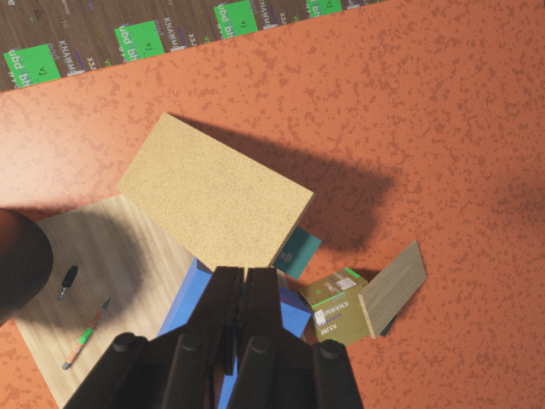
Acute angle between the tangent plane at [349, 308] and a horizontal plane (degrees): 0 degrees
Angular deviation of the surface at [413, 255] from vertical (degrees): 62 degrees
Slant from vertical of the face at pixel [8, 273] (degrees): 1 degree
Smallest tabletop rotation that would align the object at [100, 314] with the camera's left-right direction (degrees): 56 degrees
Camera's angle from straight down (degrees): 15 degrees
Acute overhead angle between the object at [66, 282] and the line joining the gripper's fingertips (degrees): 65 degrees
